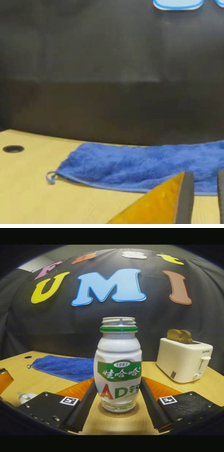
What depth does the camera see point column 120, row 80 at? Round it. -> Point column 120, row 80 appears at a camera distance of 0.60 m.
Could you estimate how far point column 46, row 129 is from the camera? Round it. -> Measured from the camera, point column 46, row 129 is 0.71 m away.
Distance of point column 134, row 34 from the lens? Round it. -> Relative to the camera, point column 134, row 34 sits at a depth of 0.57 m.
